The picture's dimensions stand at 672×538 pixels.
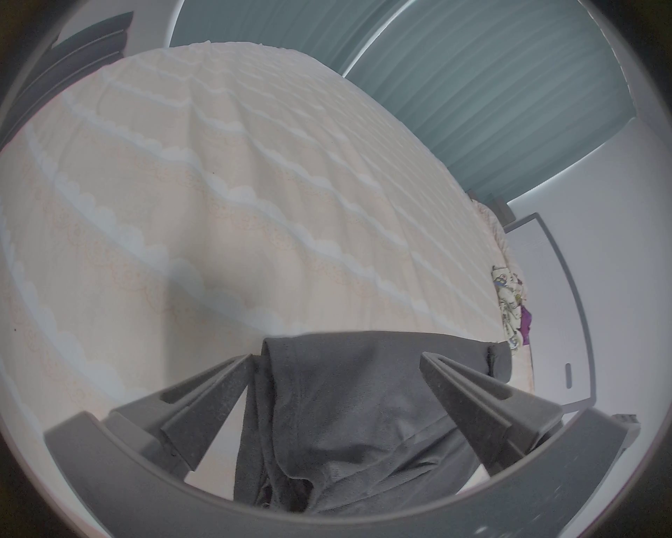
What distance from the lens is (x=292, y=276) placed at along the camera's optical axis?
0.438 feet

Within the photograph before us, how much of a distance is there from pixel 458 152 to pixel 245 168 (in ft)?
5.69

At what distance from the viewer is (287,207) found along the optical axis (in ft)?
0.51

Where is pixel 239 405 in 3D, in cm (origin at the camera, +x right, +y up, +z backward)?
(-5.6, -7.9, -8.3)

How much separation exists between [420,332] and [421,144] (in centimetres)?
111.5

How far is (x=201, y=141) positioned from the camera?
12.5 centimetres

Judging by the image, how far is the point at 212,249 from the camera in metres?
0.11

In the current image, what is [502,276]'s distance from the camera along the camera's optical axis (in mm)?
529

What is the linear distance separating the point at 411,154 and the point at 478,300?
1.695ft

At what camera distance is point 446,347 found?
19.4 cm

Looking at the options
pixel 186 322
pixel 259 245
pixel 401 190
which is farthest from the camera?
pixel 401 190

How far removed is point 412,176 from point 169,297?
0.51 meters

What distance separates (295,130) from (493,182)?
6.599ft

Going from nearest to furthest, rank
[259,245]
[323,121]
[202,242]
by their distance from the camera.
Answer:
[202,242], [259,245], [323,121]

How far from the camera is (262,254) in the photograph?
0.13m

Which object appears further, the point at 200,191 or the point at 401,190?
the point at 401,190

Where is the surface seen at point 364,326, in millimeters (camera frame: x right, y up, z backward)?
(26, -51, -154)

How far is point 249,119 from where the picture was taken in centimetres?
17.2

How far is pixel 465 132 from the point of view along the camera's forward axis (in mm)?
1008

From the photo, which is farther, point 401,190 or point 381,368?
point 401,190

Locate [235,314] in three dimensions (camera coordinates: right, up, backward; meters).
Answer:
(-0.061, -0.028, -0.101)

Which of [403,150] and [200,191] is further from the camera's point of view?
[403,150]

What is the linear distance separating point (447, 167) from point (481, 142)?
0.37 metres
